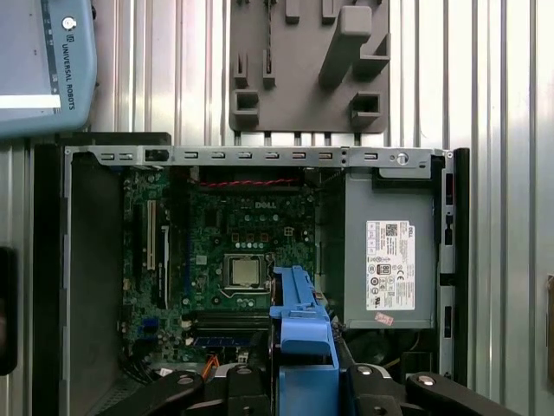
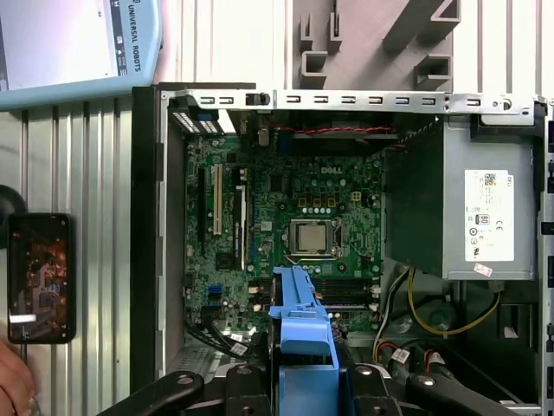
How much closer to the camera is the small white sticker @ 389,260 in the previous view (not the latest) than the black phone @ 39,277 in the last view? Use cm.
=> 13.1 cm
